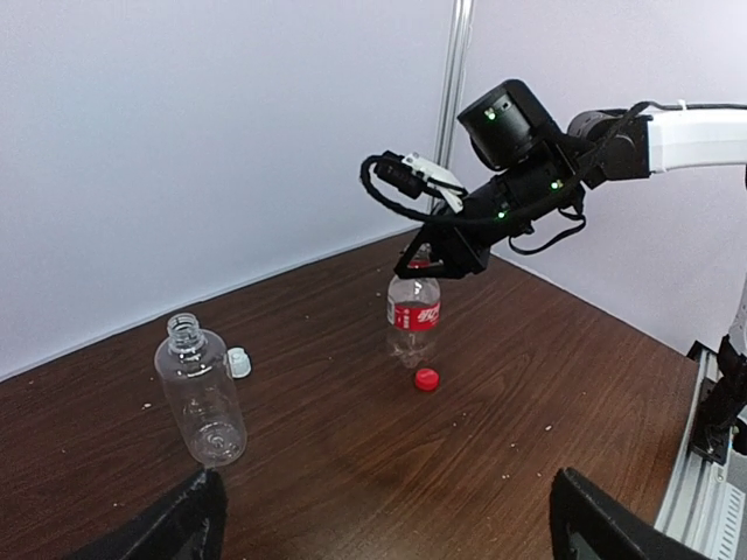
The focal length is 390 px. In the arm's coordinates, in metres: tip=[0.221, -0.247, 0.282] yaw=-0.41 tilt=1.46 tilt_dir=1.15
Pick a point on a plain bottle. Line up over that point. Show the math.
Plain bottle: at (201, 391)
Where the gripper would land: below the picture
Error right in the picture ≈ -0.147 m
Error up in the picture ≈ 0.164 m
Picture right, in the arm's axes = (cos(yaw), sin(yaw)) = (cos(-0.41), sin(-0.41)) = (0.917, -0.399)
Picture up, in the arm's axes = (-sin(yaw), cos(yaw)) = (0.399, 0.917)
Move = error right · picture right + error up · picture up = -0.147 · (0.917, -0.399) + 0.164 · (0.399, 0.917) = (-0.069, 0.209) m
Goal = tip + move = (0.221, -0.247) + (-0.069, 0.209) = (0.152, -0.038) m
Distance to move = √((-0.069)² + 0.209²) = 0.220 m
Lined up to begin with (within 0.02 m)? 0.220 ≥ 0.02, so no
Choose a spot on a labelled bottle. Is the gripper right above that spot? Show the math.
Labelled bottle: at (414, 315)
Where the gripper would land: below the picture
Error right in the picture ≈ 0.044 m
Error up in the picture ≈ 0.312 m
Picture right, in the arm's axes = (cos(yaw), sin(yaw)) = (cos(-0.41), sin(-0.41)) = (0.917, -0.399)
Picture up, in the arm's axes = (-sin(yaw), cos(yaw)) = (0.399, 0.917)
Move = error right · picture right + error up · picture up = 0.044 · (0.917, -0.399) + 0.312 · (0.399, 0.917) = (0.165, 0.269) m
Goal = tip + move = (0.221, -0.247) + (0.165, 0.269) = (0.386, 0.022) m
Distance to move = √(0.165² + 0.269²) = 0.316 m
Lined up (within 0.02 m)? 0.316 ≥ 0.02, so no
